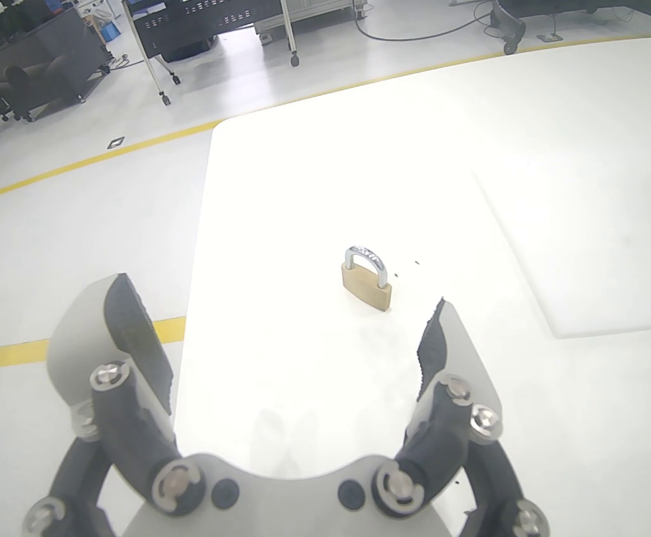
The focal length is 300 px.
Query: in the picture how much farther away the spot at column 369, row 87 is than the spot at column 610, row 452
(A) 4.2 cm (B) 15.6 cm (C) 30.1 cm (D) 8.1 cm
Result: C
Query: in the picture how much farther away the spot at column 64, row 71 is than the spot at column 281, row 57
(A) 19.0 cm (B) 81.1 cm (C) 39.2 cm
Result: C
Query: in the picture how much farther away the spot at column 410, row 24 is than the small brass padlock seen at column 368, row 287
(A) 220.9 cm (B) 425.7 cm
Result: A
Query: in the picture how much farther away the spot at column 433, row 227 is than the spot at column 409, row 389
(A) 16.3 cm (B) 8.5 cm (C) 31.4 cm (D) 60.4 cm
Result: B
